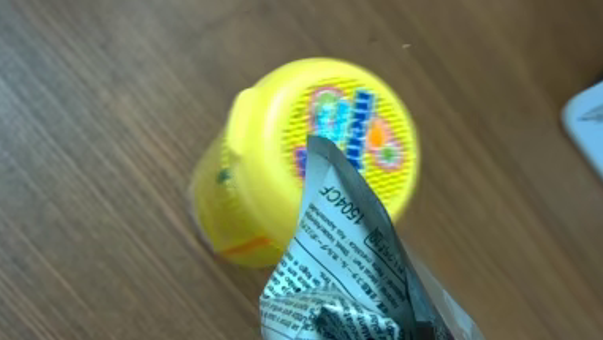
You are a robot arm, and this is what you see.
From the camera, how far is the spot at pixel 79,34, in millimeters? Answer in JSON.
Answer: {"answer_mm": 217}
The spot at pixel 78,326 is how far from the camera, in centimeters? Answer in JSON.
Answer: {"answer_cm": 19.1}
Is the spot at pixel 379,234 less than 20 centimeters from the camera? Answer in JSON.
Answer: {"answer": true}
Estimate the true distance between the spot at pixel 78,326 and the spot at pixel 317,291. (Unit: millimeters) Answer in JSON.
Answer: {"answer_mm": 133}
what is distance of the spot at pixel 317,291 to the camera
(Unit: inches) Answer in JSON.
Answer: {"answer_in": 3.8}
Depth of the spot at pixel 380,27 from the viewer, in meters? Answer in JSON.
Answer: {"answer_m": 0.273}
